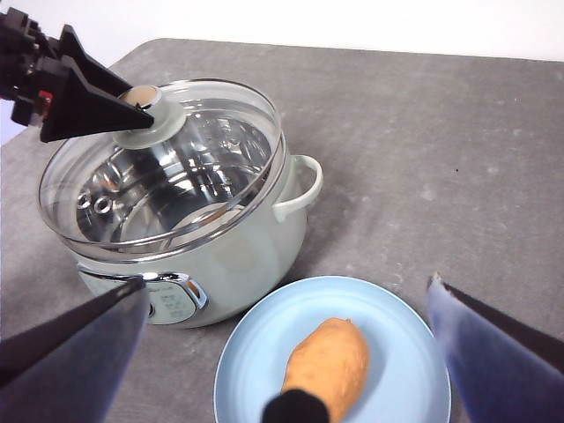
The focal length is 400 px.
[request] Let me know the depth of the smooth golden-brown potato at (327, 366). [centimetres] Leave out the unit.
[reply] 31.4
[request] Tell me the distance from the viewpoint to the surface at (463, 281). [centimetres] Leave out the unit.
[reply] 40.5
[request] How far is it from the smooth golden-brown potato at (327, 366) over to the surface at (286, 17) (centimetres)? Leave out the unit.
[reply] 70.0
[request] Which would the camera see as farther away: the surface at (462, 51) or the surface at (298, 286)?
[reply] surface at (462, 51)
[request] the camera and the surface at (69, 359) more than 15 cm apart?
[reply] No.
[request] Of the surface at (364, 351) and the surface at (286, 17), which sits deeper in the scene?
[reply] surface at (286, 17)
[request] How far from the camera would you say the surface at (123, 345) is (centimetres)? Leave out the unit.
[reply] 11.0
